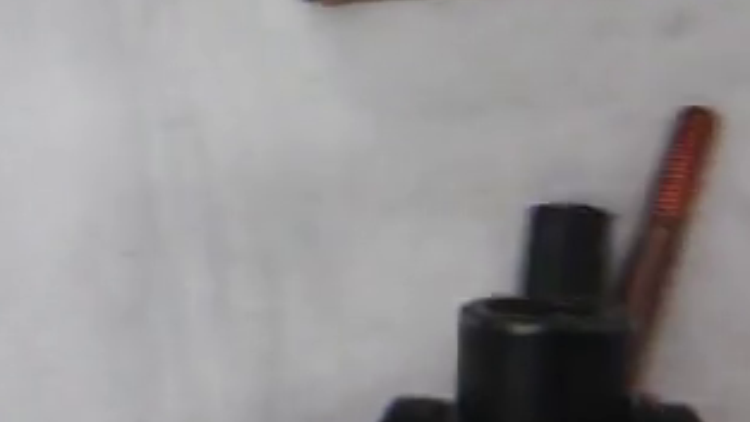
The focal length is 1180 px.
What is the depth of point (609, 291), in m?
0.26
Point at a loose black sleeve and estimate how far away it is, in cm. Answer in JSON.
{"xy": [571, 243], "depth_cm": 24.8}
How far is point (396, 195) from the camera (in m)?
0.26
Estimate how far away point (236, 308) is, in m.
0.25
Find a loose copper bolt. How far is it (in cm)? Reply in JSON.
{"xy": [662, 248], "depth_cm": 25.9}
